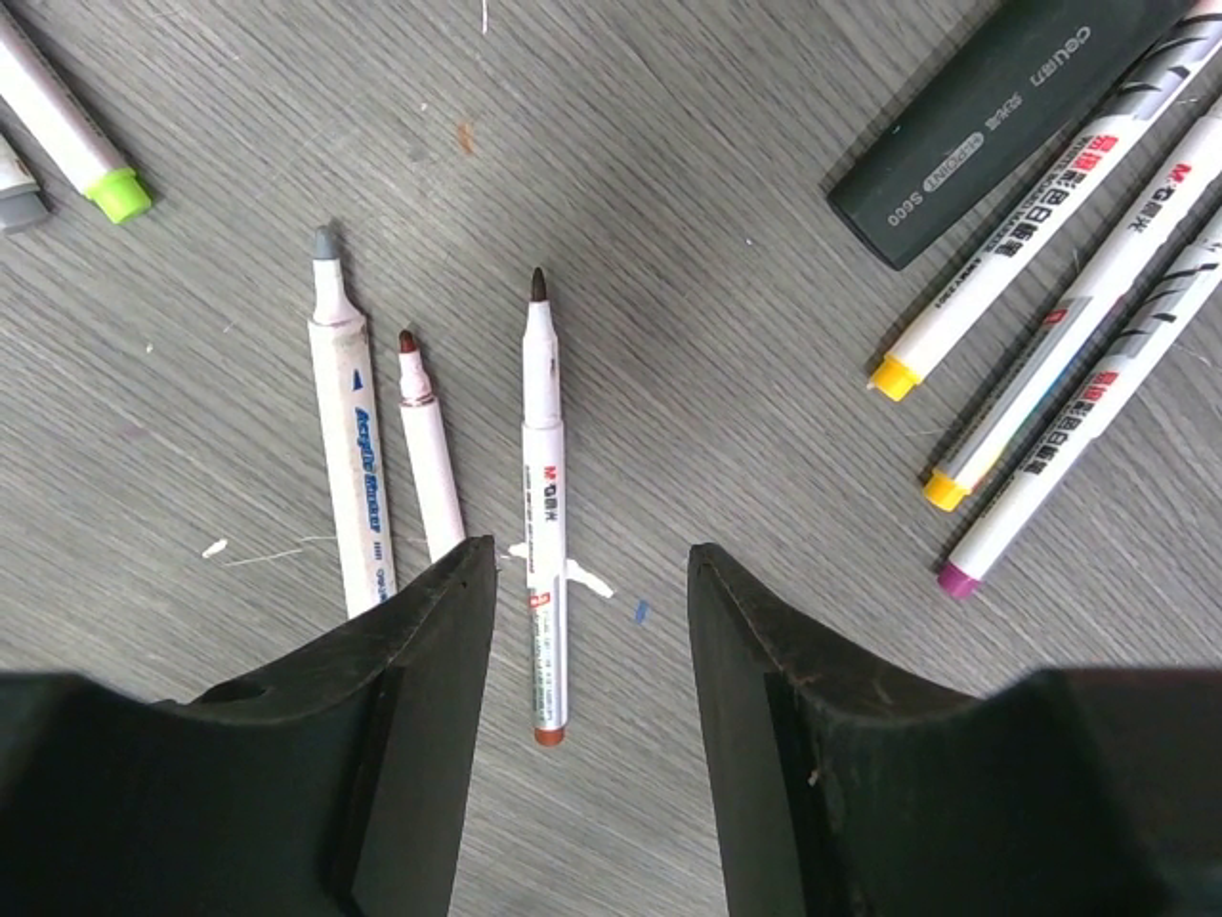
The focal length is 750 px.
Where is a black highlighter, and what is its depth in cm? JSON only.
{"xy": [1045, 58], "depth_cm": 14.3}
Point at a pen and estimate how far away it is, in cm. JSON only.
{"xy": [337, 325], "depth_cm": 16.2}
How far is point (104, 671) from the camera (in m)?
0.21
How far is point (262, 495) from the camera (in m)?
0.19
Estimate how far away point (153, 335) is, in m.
0.17
